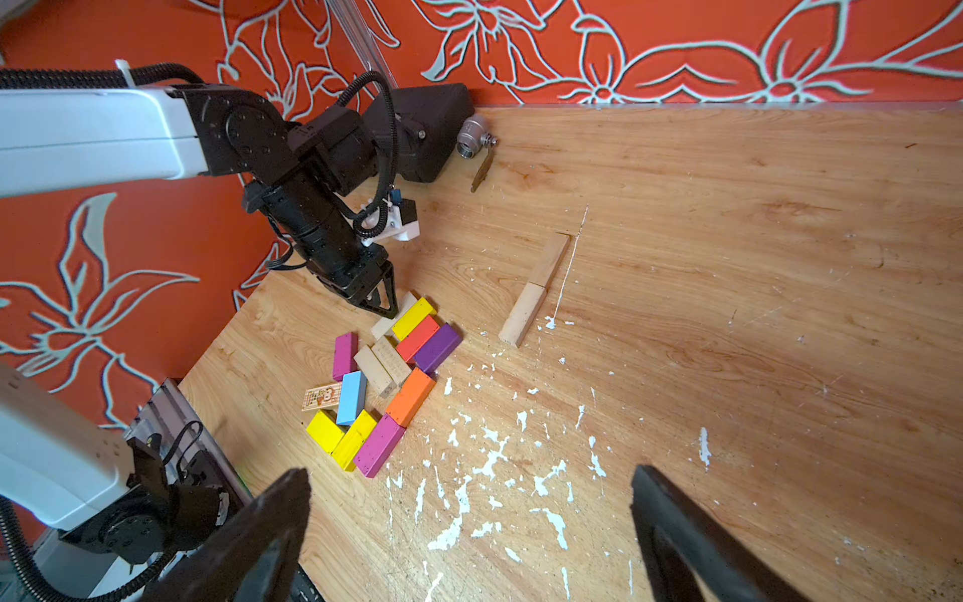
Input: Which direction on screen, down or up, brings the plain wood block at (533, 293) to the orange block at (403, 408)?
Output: down
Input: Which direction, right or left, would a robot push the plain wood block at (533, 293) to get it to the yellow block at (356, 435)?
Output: left
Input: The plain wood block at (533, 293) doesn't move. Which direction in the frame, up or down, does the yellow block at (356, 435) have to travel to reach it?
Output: up
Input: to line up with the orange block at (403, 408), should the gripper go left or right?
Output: left
